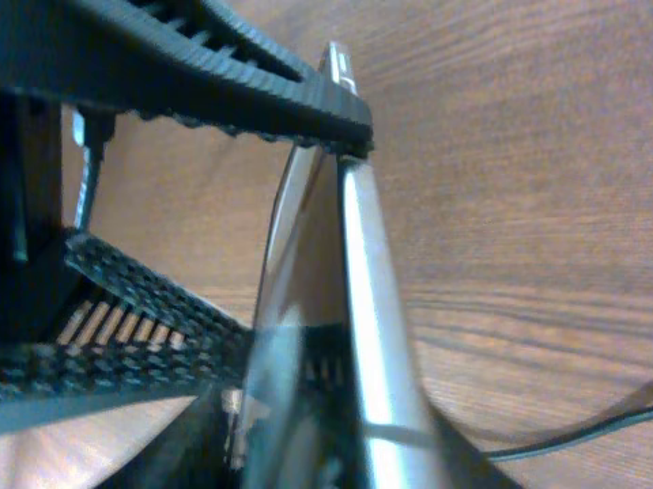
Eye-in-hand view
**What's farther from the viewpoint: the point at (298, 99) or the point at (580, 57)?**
the point at (580, 57)

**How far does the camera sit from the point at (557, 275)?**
8.2 inches

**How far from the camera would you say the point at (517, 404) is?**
8.3 inches

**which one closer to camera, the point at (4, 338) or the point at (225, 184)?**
the point at (4, 338)

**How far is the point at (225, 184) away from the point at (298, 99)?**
13.7 inches

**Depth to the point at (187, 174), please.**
17.9 inches

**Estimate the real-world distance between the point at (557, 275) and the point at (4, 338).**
8.4 inches

